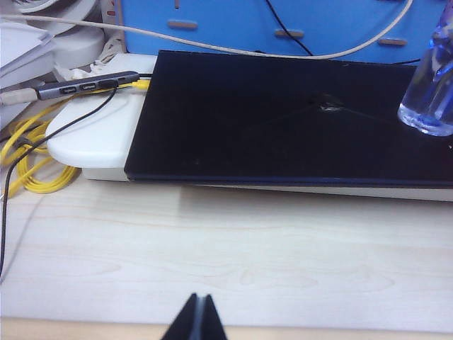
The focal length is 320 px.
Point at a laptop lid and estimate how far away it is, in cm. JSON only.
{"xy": [283, 120], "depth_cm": 29.1}
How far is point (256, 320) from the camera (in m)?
0.222
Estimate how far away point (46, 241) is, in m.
0.259
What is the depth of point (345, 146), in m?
0.266
